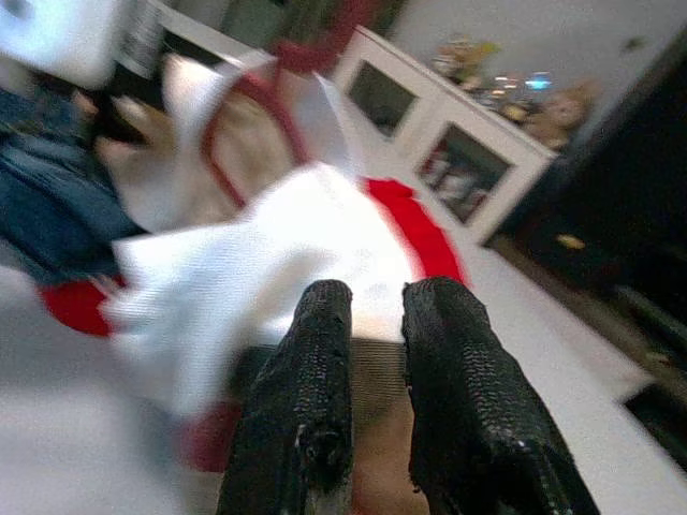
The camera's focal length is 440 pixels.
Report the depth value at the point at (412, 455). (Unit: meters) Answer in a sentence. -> The point at (412, 455) sits about 0.078 metres away.
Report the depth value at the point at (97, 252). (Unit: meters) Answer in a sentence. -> The point at (97, 252) sits about 0.256 metres away.
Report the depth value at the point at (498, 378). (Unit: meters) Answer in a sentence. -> The point at (498, 378) sits about 0.061 metres away.
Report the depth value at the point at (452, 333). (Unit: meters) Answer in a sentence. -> The point at (452, 333) sits about 0.071 metres away.
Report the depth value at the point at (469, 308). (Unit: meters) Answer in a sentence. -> The point at (469, 308) sits about 0.079 metres away.
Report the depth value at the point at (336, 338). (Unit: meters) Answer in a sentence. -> The point at (336, 338) sits about 0.072 metres away.
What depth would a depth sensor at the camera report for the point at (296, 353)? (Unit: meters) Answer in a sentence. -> Its depth is about 0.068 metres.
